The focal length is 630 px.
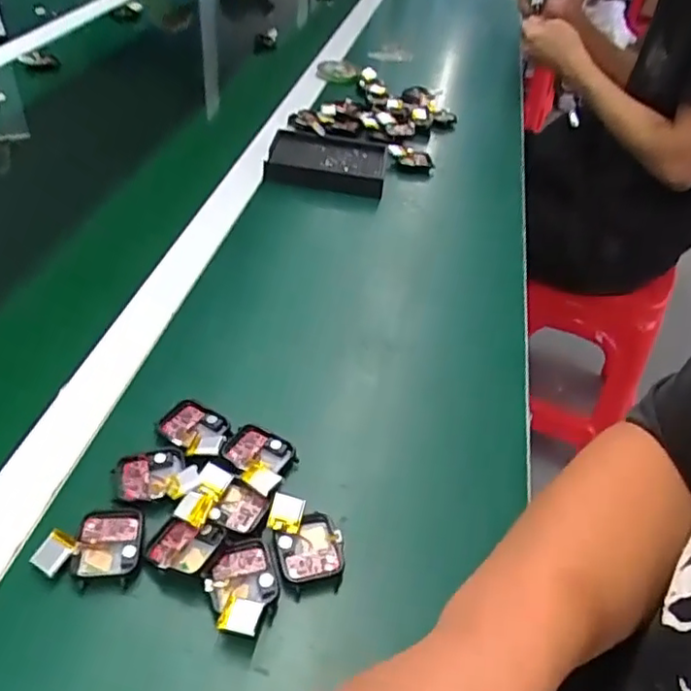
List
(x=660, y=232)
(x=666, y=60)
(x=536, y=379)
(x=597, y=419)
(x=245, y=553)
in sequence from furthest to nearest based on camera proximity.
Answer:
1. (x=536, y=379)
2. (x=597, y=419)
3. (x=660, y=232)
4. (x=666, y=60)
5. (x=245, y=553)

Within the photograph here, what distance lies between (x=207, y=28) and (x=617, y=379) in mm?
1373

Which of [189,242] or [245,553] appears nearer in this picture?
[245,553]

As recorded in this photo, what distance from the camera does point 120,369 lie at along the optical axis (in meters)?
1.054

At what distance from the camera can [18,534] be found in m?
1.059

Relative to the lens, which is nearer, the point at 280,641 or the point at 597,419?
the point at 280,641

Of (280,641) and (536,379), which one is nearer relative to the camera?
(280,641)

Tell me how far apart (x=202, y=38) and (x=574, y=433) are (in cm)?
135.5

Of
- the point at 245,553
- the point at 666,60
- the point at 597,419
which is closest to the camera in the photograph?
the point at 245,553

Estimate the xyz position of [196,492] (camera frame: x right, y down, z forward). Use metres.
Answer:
(-0.091, 0.090, 0.384)

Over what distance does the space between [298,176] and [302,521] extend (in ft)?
1.436

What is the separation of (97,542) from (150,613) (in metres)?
0.053

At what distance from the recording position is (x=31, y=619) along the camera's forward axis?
0.333 meters

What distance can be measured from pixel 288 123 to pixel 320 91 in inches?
7.83

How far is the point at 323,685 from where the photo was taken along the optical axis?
324mm

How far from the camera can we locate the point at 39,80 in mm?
980

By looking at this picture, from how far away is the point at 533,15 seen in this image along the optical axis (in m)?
1.066

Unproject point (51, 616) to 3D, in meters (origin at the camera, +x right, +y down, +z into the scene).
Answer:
(-0.157, 0.145, 0.336)

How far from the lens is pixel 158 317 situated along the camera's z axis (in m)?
1.015

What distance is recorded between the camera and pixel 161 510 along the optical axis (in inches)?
15.03

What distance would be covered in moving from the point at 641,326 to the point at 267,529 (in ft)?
3.291

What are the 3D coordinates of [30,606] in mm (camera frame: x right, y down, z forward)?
(-169, 140, 337)

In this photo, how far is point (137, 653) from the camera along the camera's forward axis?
32.9 centimetres
